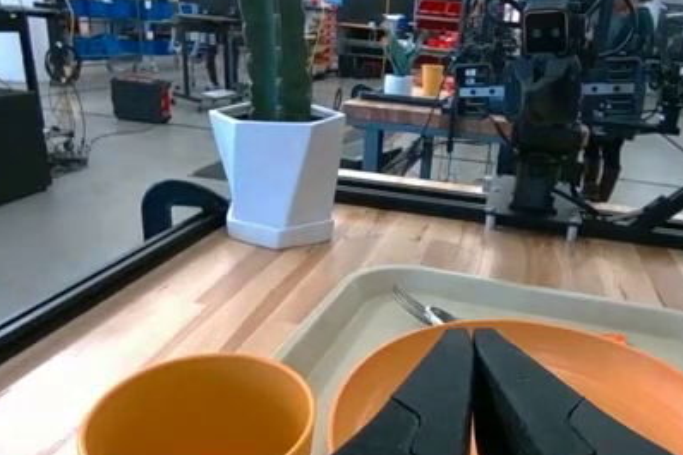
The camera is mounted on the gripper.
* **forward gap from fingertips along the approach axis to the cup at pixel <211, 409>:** 0.092 m
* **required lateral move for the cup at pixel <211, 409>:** Left
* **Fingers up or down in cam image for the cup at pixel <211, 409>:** Down
